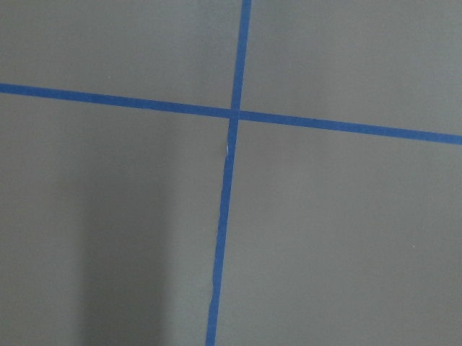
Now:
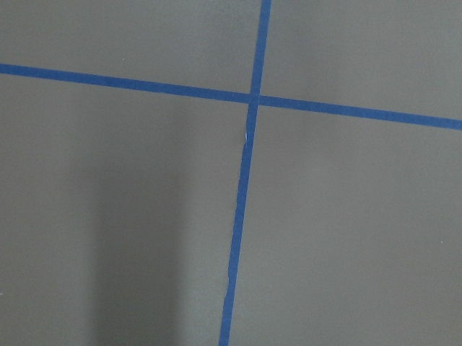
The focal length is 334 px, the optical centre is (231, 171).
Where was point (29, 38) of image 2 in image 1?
[16, 58]
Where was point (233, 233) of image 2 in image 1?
[217, 242]
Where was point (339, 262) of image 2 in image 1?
[318, 267]
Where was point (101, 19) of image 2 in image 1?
[87, 39]
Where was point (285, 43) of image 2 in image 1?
[263, 61]
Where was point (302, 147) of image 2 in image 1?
[281, 159]
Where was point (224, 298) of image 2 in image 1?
[209, 304]
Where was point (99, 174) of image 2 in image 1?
[87, 187]
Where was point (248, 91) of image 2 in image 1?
[229, 107]
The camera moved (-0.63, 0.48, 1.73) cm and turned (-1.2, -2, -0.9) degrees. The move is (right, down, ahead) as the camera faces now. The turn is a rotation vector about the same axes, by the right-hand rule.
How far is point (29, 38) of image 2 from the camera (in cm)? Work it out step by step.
In image 1: (16, 58)
Lens distortion: small
Without the rotation = (16, 58) rotated by (1.2, 2, 0.9) degrees = (32, 49)
Parallax in y = 49 - 38 = 11 px
Pixels from centre = 49 - 171 = -122 px
Depth = (focal length * move down - pixels from centre * move ahead) / parallax = (334 * 0.48 - (-122) * 1.73) / 11 = (160.32 - (-211.06)) / 11 = 371.38 / 11 = 33.8 cm
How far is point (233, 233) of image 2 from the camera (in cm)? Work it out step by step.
In image 1: (217, 242)
Lens distortion: small
Without the rotation = (217, 242) rotated by (1.2, 2, 0.9) degrees = (228, 235)
Parallax in x = 228 - 233 = -5 px, too small to triangulate
Depth by eye ≈ 34.5 cm
